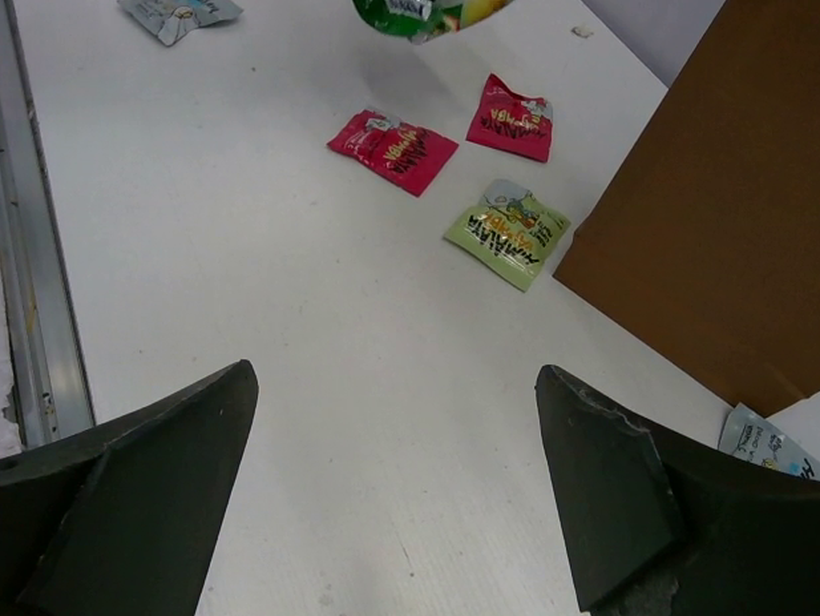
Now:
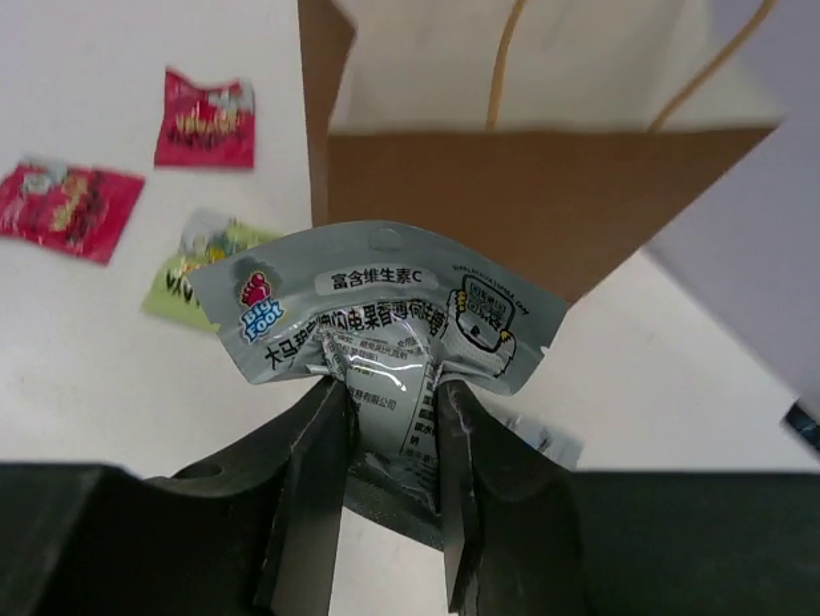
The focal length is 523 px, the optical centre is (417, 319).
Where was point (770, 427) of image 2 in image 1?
out of view
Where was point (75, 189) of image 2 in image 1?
[407, 135]
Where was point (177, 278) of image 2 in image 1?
[478, 223]
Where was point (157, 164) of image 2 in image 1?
[469, 137]
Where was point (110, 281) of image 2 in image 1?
[419, 209]
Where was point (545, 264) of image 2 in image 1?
out of view
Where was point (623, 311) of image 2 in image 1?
out of view
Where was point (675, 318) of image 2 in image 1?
out of view
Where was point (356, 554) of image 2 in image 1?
hidden
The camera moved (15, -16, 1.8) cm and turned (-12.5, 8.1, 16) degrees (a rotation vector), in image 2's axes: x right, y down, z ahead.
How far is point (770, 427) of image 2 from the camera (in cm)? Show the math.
In image 1: out of view, so can't triangulate
Depth by eye ≈ 48.3 cm
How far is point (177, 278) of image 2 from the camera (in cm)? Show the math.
In image 1: (478, 223)
Lens distortion: small
Corrected for the turn = (478, 223) rotated by (12.5, -8.1, -16) degrees = (359, 96)
Shift in x = 359 − 177 = 182 px
Pixels from centre = 359 − 417 = -58 px
Depth = (focal length × move right − pixels from centre × move ahead) / shift = (523 × 15 − (-58) × 1.8) / 182 = (7845 − (-104.4)) / 182 = 7949.4 / 182 = 43.7 cm
